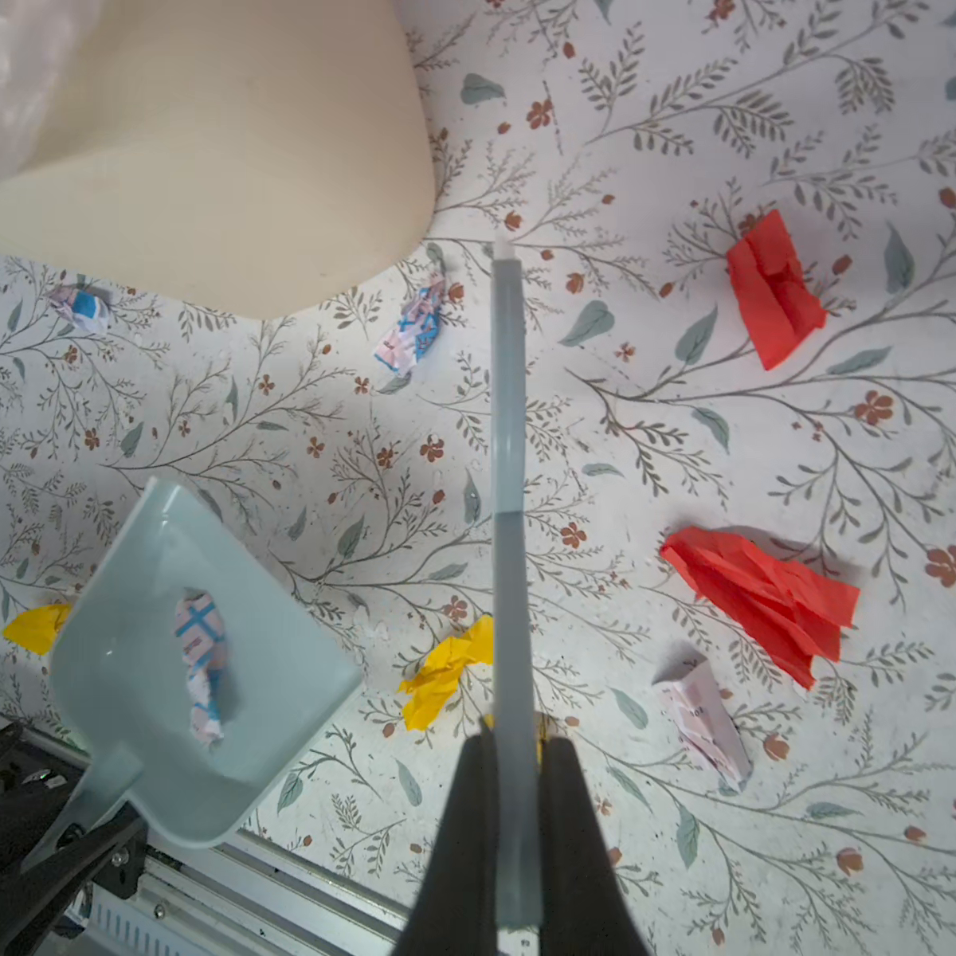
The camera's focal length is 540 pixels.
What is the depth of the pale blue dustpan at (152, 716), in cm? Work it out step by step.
True size ≈ 12.1 cm
Edge pixels: (60, 639), (256, 804)
Size in the image = sqrt((256 - 60)^2 + (804 - 639)^2) = 256 px
Depth = focal length * true size / size in the image = 540 * 12.1 / 256 = 25.5 cm
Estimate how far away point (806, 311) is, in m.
0.258
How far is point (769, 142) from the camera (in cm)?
27.9
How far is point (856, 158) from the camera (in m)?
0.265
